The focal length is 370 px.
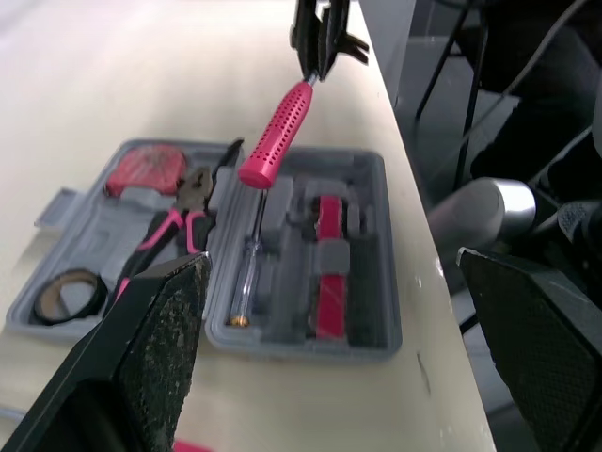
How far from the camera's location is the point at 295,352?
214 mm

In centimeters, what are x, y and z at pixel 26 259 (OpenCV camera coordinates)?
(-20.3, 2.2, 27.0)

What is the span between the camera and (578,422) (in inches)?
2.39

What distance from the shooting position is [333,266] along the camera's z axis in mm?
249

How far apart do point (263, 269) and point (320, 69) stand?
161mm

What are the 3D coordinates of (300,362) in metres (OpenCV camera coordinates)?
(-0.001, 0.078, 0.217)

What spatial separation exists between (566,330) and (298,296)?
0.185m

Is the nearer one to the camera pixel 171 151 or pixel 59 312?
pixel 59 312

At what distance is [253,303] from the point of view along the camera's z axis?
0.777ft

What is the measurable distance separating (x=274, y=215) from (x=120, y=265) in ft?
0.377

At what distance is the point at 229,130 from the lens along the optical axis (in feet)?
1.228

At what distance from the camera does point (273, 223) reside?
280 mm

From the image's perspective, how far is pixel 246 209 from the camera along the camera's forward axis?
0.949ft

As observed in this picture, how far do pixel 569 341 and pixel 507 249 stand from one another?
379mm

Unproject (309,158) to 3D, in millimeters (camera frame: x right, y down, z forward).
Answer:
(7, -63, 331)

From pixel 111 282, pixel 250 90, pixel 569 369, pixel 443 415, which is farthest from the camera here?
pixel 250 90

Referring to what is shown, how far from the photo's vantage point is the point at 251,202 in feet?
0.965

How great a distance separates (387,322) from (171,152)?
23.7cm

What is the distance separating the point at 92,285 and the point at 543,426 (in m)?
0.253

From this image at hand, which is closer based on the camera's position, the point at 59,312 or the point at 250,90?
the point at 59,312

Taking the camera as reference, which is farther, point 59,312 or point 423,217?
point 423,217

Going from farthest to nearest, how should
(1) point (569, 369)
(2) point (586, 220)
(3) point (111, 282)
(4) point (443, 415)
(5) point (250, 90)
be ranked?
(5) point (250, 90) > (2) point (586, 220) > (3) point (111, 282) > (4) point (443, 415) > (1) point (569, 369)

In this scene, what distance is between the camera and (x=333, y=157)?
12.97 inches
